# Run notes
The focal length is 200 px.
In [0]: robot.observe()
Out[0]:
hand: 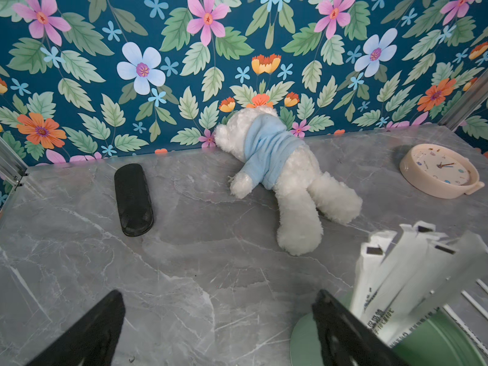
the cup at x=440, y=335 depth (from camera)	19.0 centimeters.
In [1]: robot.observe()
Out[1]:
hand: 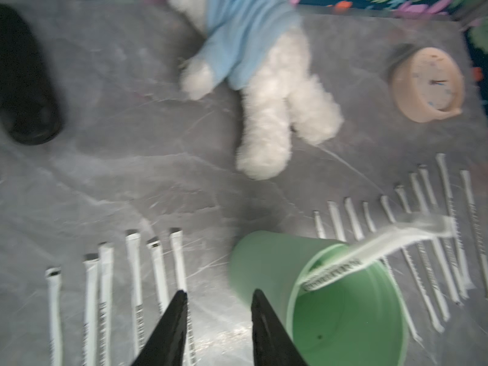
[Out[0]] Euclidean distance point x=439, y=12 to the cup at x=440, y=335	55.9 centimeters.
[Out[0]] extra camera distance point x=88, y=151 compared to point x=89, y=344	38.8 centimeters.
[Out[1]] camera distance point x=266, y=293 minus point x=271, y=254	-3.1 centimeters.
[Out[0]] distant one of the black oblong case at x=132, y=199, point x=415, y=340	The black oblong case at x=132, y=199.
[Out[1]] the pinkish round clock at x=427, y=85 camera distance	42.1 centimeters.
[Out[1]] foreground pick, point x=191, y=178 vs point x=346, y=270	Point x=346, y=270.
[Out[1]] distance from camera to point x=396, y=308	17.6 centimeters.
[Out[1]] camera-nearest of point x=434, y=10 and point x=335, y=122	Point x=335, y=122.
